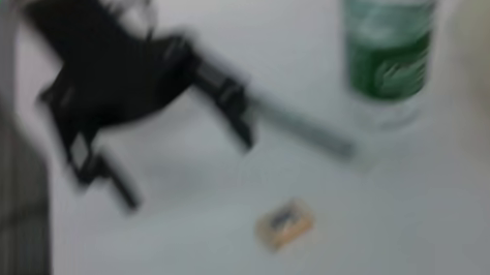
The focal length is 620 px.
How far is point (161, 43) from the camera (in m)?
0.350
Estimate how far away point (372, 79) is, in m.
0.410
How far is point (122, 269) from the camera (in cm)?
40.7
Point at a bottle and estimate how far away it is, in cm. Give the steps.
Position in the image: (389, 12)
Opposite edges: (345, 53), (429, 53)
Size in the image = 429 - 345 = 84 px
True size ≈ 5.3 cm
Depth = focal length · true size / size in the image = 620 · 5.3 / 84 = 39.1 cm
